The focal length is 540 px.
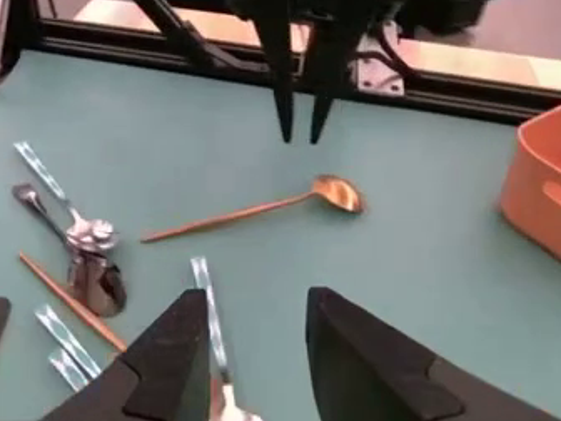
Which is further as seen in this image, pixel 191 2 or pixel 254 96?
pixel 254 96

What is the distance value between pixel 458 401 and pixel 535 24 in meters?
3.089

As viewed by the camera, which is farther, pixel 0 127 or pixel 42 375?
pixel 0 127

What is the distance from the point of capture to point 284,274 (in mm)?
432

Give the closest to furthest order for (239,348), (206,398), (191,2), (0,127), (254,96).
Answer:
(206,398) < (191,2) < (239,348) < (0,127) < (254,96)

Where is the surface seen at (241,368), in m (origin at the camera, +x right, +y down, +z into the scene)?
(-0.027, 0.107, 0.366)

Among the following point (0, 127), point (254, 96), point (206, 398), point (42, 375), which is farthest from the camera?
point (254, 96)

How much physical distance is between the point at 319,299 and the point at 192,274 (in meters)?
0.325

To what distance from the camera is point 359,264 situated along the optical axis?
17.79 inches

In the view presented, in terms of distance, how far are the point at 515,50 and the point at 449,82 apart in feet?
7.002

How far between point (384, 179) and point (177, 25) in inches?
10.76

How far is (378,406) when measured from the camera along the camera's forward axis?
74 mm

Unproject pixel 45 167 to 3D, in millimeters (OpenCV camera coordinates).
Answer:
(-217, -40, 481)

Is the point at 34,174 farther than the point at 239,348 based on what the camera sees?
Yes

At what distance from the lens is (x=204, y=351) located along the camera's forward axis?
79 mm

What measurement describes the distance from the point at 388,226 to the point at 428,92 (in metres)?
0.224

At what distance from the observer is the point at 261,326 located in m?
0.393

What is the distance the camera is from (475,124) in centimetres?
62.4

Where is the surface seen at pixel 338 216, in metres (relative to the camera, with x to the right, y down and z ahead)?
(0.048, 0.005, 0.489)

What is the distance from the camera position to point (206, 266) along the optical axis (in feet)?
1.376

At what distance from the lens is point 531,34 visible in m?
2.682

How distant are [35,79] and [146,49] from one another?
133 millimetres

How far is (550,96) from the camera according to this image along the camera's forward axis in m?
0.656
